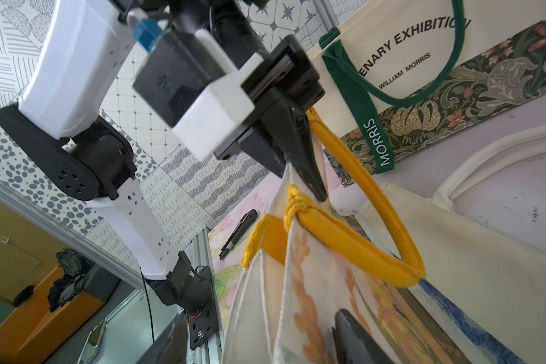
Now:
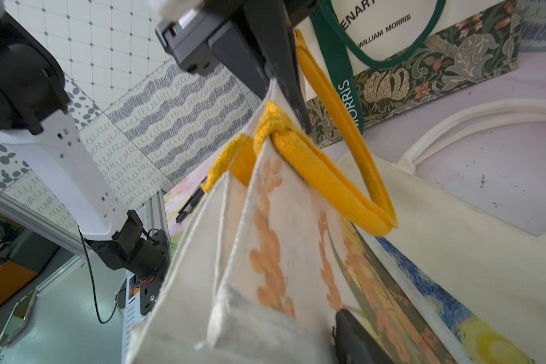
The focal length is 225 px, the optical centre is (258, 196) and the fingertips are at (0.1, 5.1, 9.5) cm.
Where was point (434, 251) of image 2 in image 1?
[480, 293]
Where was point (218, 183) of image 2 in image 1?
[254, 260]
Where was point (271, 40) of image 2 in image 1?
[283, 137]
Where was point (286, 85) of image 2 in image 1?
[299, 166]
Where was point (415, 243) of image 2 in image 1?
[458, 285]
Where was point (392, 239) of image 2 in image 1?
[431, 281]
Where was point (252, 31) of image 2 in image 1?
[269, 132]
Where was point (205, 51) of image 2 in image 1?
[235, 146]
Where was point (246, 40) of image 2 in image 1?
[265, 139]
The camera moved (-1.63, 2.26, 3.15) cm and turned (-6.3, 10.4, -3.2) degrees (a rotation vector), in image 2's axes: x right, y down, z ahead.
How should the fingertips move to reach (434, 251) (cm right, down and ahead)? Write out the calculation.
Match in image 1: (480, 293)
Lens distortion: small
Without the rotation = (480, 293) rotated by (6.3, -10.4, 3.2) degrees = (401, 263)
Disparity in x = 401 - 434 = -33 px
Pixels from centre = 401 - 258 = 143 px
Depth = (focal length * move right - pixels from centre * move ahead) / disparity = (225 * (-1.63) - 143 * 3.15) / (-33) = (-366.75 - 450.45) / (-33) = -817.2 / (-33) = 24.8 cm
Right of the camera: about 19.5 cm
Down from the camera: about 5.7 cm
Offset = (right, down, depth) - fingertips = (19.5, 5.7, 24.8) - (0.1, 5.1, 9.5) = (19.4, 0.6, 15.3) cm
Would the fingertips close on that exact spot? no
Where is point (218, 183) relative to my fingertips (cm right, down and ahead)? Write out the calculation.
Match in image 1: (254, 260)
Lens distortion: small, but non-square pixels can throw off triangulation
Depth by eye: about 9.5 cm
Right of the camera = (x - centre x) * depth / focal length = (218 - 258) * 9.5 / 225 = -1.7 cm
Down from the camera = (y - centre y) * depth / focal length = (183 - 196) * 9.5 / 225 = -0.5 cm
Offset = (right, down, depth) - fingertips = (-1.7, -0.5, 9.5) - (0.1, 5.1, 9.5) = (-1.8, -5.6, 0.0) cm
Would the fingertips close on that exact spot? no
